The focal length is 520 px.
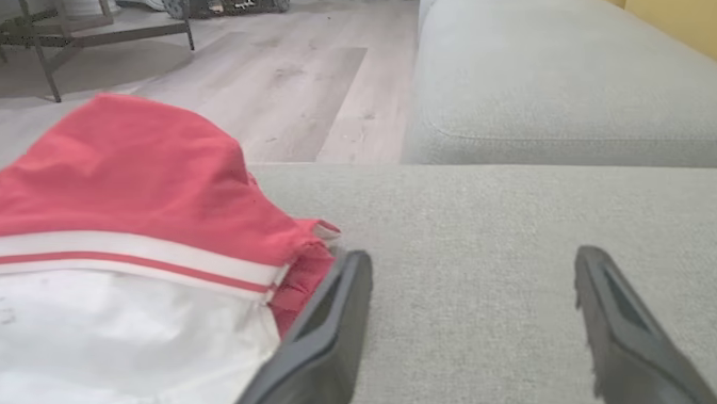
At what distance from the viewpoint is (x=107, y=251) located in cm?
26.1

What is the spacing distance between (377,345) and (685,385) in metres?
0.22

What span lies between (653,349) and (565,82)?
693 mm

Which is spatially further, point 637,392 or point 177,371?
point 177,371

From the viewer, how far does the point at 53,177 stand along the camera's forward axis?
276 mm

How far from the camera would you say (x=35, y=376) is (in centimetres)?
23.8

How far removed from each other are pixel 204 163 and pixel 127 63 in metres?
2.27

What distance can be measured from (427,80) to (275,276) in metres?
0.64

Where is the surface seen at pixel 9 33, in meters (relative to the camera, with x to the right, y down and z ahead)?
(-1.434, -0.701, 2.483)

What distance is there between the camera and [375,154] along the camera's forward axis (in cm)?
140.0

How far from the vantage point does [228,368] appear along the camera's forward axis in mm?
250

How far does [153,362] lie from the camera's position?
0.805 ft

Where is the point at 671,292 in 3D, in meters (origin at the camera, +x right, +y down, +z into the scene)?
(0.183, 0.053, 0.275)

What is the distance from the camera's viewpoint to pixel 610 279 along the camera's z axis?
87 mm

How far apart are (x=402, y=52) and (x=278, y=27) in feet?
2.72

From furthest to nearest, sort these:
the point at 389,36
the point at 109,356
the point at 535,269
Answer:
the point at 389,36 > the point at 535,269 > the point at 109,356

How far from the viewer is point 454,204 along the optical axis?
40.1cm

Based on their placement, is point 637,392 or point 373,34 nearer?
point 637,392

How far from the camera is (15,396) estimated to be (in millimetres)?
231

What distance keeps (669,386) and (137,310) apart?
23.3 centimetres

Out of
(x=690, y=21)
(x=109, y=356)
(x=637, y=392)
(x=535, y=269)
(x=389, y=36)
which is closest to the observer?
(x=637, y=392)

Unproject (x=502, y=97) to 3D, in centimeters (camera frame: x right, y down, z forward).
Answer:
(19.1, -14.1, 67.9)

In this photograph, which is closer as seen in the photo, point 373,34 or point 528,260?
point 528,260
